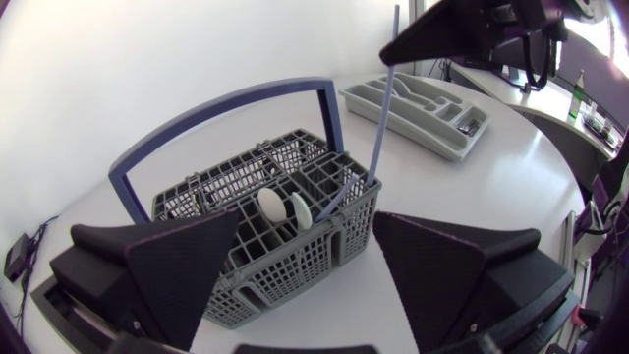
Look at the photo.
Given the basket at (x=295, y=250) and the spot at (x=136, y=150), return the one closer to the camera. spot at (x=136, y=150)
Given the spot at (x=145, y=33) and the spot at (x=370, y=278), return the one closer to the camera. spot at (x=370, y=278)
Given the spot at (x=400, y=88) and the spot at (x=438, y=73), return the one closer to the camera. spot at (x=400, y=88)
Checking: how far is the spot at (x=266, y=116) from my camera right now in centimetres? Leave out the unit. 62.1
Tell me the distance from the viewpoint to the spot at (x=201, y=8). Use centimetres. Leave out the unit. 46.4
